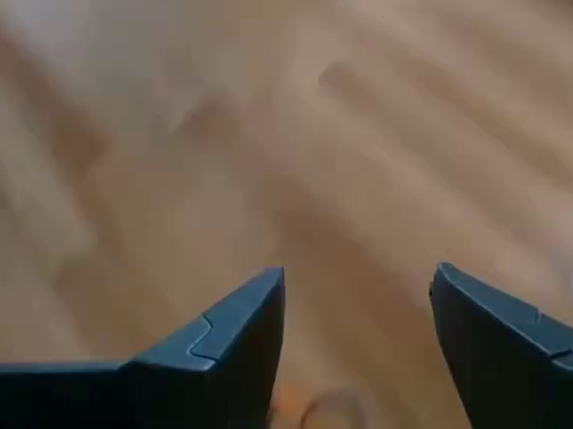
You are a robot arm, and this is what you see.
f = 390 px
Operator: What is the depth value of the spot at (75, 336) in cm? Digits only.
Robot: 24.2
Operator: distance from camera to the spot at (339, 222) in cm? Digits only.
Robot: 23.3
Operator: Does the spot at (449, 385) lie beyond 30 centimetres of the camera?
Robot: Nope
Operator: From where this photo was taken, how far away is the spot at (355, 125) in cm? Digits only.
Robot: 25.3
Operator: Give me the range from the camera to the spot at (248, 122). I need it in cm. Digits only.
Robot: 26.9
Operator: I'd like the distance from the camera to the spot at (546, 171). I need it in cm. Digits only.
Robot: 21.8
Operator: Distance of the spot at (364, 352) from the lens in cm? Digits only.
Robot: 20.6
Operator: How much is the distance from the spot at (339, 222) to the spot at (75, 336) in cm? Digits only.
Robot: 17.1
